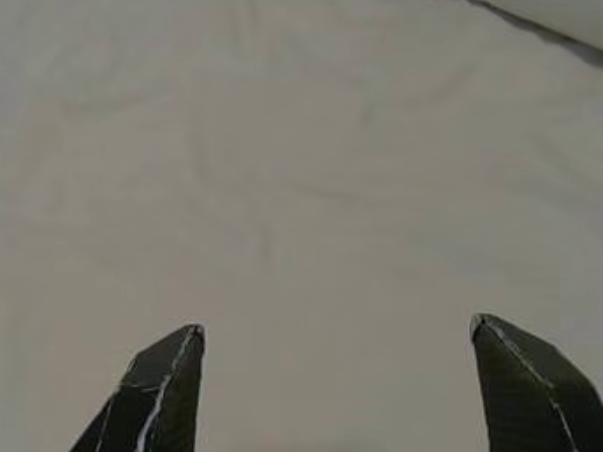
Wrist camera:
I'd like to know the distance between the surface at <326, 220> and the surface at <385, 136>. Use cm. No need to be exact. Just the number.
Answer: 7
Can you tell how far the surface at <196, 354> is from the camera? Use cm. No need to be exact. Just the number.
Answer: 11
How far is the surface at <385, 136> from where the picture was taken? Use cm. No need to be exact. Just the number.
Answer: 47
